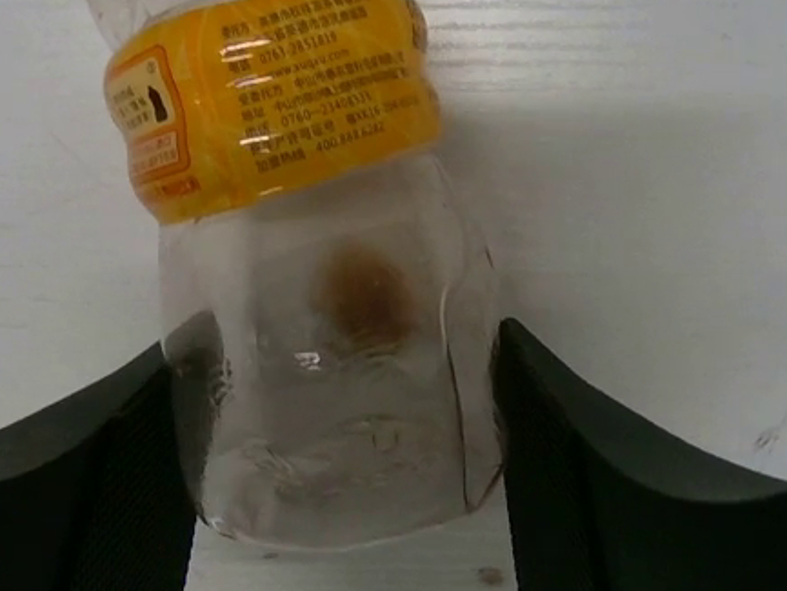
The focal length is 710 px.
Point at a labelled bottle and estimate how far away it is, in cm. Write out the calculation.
Location: (328, 279)
Edge pixels: (137, 193), (440, 130)
Span in the image = sqrt((440 - 137)**2 + (193 - 130)**2) = 309 px
Physical span ~ 4.8 cm
Depth = focal length * physical span / span in the image = 710 * 4.8 / 309 = 11.0 cm
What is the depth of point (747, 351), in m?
0.16
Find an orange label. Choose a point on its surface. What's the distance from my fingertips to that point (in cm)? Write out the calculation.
Where the fingertips would meet: at (361, 328), depth ~ 14.9 cm
Orange label: at (288, 88), depth ~ 10.2 cm
Forward = object depth - fingertip depth = 10.2 - 14.9 = -4.7 cm
Right of the fingertips ~ -0.8 cm
Down from the fingertips ~ -4.0 cm
Total distance = sqrt(forward**2 + right**2 + down**2) = sqrt((-4.7)**2 + (-0.8)**2 + (-4.0)**2) = 6.2 cm
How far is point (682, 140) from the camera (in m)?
0.16
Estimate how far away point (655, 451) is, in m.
0.08
